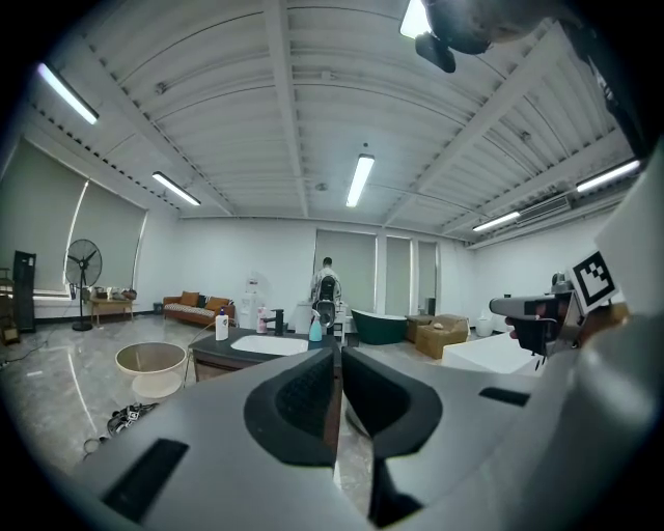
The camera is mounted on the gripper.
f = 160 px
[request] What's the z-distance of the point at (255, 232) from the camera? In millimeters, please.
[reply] Roughly 3457 mm from the viewpoint.
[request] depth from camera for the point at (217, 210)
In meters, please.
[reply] 3.250 m.
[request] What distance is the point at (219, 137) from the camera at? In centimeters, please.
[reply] 136.3 cm, roughly.
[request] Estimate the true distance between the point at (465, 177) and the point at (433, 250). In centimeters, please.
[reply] Roughly 241.1 cm.
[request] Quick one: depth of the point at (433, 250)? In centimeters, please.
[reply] Its depth is about 388.7 cm.
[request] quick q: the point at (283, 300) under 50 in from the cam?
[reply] no
